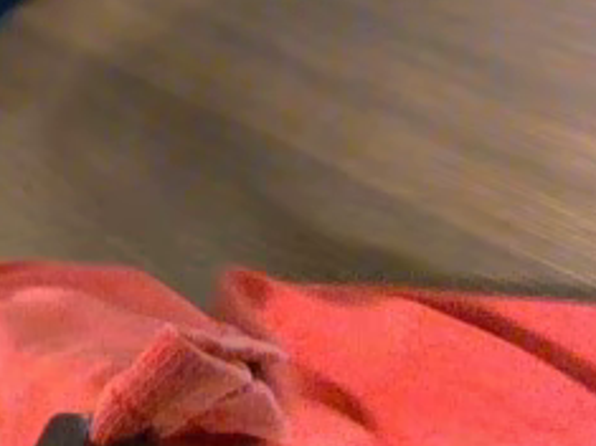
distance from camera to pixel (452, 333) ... 339 millimeters.
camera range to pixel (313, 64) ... 418 millimeters.
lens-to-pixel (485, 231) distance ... 374 millimeters.
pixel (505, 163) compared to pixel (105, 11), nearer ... Pixel (505, 163).
